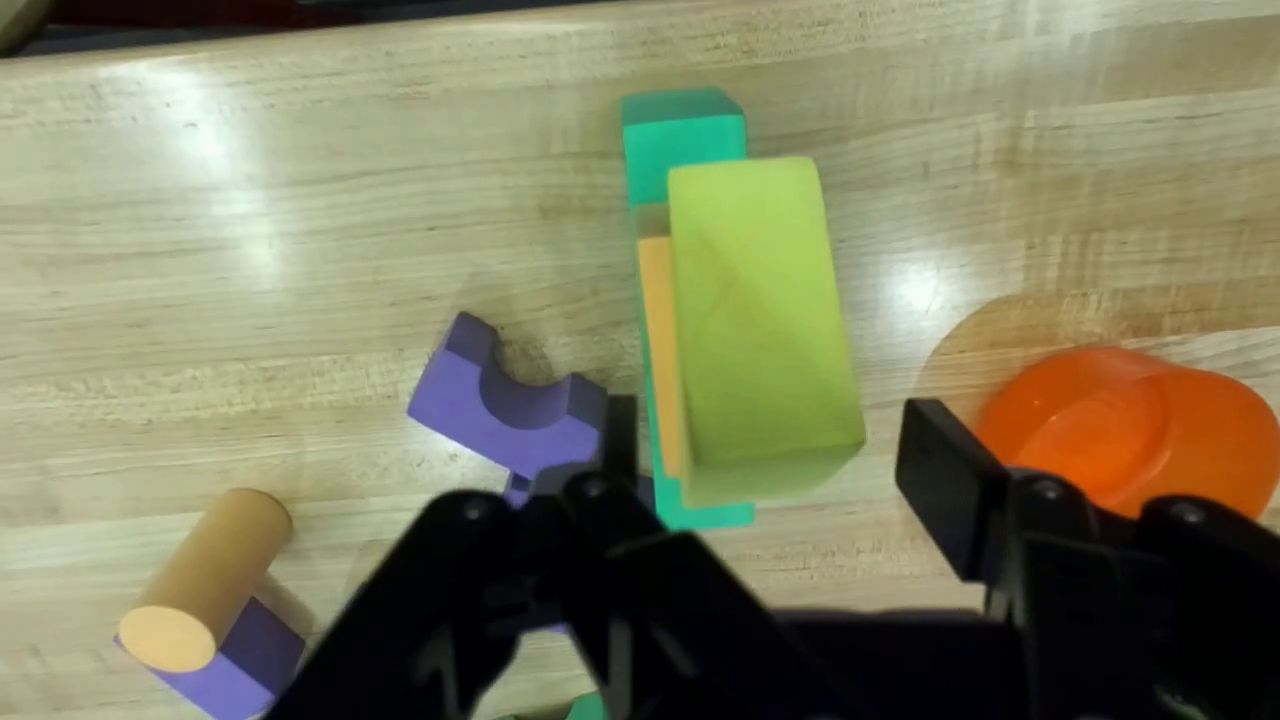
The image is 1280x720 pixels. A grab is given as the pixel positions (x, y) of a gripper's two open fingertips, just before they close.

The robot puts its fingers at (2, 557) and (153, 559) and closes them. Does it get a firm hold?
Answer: No

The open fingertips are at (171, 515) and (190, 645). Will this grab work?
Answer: Yes

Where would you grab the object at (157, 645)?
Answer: [[138, 555], [267, 615]]

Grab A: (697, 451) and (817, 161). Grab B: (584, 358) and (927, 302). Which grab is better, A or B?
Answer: B

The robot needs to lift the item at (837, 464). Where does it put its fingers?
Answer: [[629, 351], [881, 319]]

